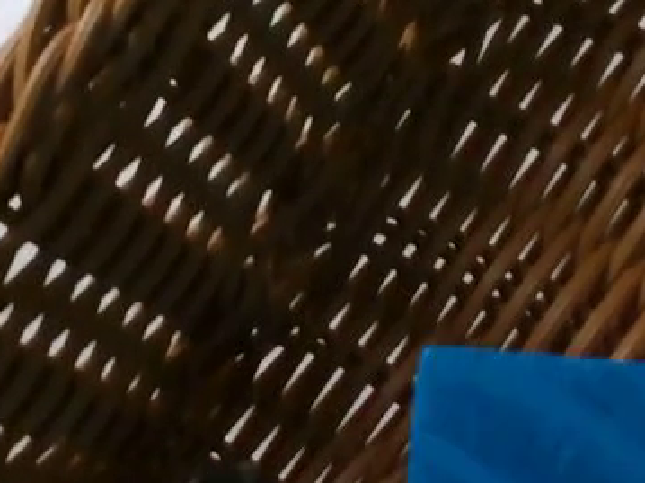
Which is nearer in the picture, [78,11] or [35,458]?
[78,11]

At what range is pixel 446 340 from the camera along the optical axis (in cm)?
21.7

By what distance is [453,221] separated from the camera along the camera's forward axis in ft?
0.74

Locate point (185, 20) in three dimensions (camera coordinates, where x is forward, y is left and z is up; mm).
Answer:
(166, 21, 34)

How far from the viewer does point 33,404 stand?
7.09 inches

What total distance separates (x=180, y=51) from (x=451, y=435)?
7.8 cm

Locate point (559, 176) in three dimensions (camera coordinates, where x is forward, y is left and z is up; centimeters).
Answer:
(22.4, -4.7, 1.3)

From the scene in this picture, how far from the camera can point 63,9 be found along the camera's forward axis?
0.15 meters

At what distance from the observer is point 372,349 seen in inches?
8.72

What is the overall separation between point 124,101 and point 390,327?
0.08m

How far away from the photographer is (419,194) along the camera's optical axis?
22.9 centimetres

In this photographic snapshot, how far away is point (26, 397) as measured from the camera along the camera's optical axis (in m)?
0.18

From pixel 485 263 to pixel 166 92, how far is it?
0.269 ft

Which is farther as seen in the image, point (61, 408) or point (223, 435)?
point (223, 435)

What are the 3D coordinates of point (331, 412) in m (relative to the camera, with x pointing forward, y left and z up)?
(0.220, -0.002, -0.034)

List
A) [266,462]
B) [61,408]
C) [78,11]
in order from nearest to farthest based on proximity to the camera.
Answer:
[78,11]
[61,408]
[266,462]

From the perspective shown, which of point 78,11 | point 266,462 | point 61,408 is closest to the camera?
point 78,11

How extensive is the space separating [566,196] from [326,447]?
0.07 meters

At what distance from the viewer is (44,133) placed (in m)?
0.15

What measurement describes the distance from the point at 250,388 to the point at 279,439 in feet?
0.04

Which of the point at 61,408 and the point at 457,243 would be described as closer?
the point at 61,408

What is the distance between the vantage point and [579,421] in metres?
0.12

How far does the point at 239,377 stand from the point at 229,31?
7.7 centimetres
